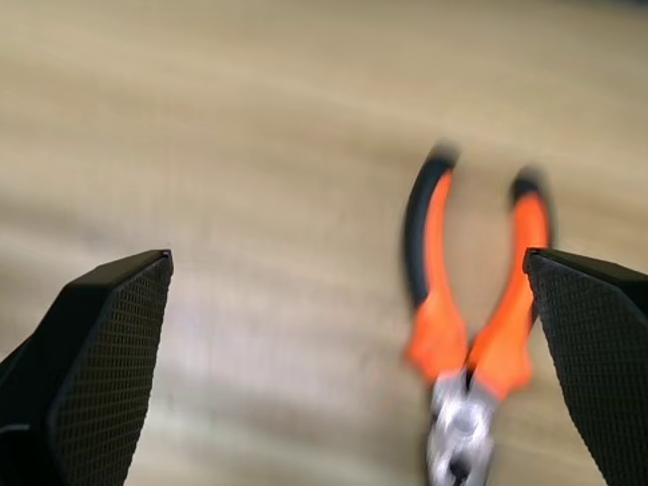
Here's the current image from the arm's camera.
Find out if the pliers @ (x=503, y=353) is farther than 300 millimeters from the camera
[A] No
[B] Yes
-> A
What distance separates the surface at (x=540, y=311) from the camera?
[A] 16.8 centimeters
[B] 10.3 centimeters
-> B
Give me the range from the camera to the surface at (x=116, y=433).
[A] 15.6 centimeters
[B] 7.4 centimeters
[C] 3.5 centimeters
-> B
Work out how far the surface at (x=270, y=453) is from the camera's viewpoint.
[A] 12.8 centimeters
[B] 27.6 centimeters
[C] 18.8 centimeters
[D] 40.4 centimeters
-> C
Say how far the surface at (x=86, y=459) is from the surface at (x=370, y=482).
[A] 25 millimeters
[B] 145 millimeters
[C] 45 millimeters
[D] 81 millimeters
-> B
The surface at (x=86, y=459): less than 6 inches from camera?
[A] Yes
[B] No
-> A
